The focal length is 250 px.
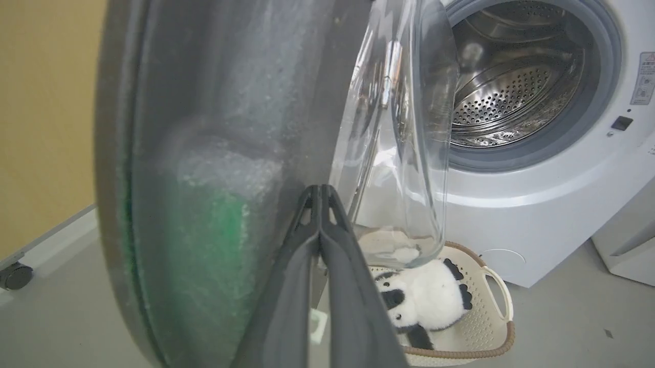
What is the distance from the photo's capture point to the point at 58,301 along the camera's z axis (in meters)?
0.541

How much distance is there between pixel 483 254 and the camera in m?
0.619

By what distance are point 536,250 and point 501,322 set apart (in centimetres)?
21.9

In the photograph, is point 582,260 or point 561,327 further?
point 582,260

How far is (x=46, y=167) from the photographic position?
554mm

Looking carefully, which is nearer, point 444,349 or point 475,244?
point 444,349

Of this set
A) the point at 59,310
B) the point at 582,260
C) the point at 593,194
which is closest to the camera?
the point at 593,194

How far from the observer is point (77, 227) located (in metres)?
0.668

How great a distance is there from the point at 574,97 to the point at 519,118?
0.087m

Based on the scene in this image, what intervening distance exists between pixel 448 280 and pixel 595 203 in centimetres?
31.9

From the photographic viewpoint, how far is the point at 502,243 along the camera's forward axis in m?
0.581

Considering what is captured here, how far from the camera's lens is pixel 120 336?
1.655 feet

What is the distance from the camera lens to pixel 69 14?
499 millimetres

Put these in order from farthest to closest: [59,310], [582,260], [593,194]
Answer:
[582,260], [59,310], [593,194]

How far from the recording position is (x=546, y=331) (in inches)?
22.75

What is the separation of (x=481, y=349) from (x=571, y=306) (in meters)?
0.410

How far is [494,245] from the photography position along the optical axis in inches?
23.30

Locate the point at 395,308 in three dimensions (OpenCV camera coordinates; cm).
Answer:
(14.6, 26.7, 50.6)

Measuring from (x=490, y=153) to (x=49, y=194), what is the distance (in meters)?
1.020

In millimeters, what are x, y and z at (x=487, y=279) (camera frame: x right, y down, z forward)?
(352, 218, 525)

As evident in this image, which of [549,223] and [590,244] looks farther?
[590,244]

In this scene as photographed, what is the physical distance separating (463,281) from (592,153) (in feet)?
1.155

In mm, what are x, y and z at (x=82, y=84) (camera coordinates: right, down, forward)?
(-578, -225, 569)
